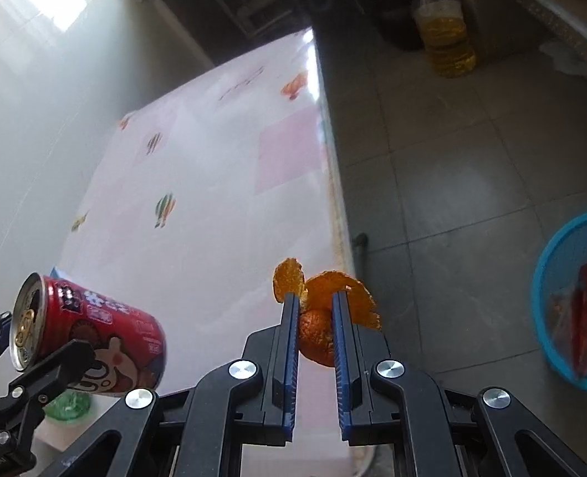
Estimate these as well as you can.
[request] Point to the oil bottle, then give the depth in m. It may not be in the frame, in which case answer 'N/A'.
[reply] (444, 28), 0.801m
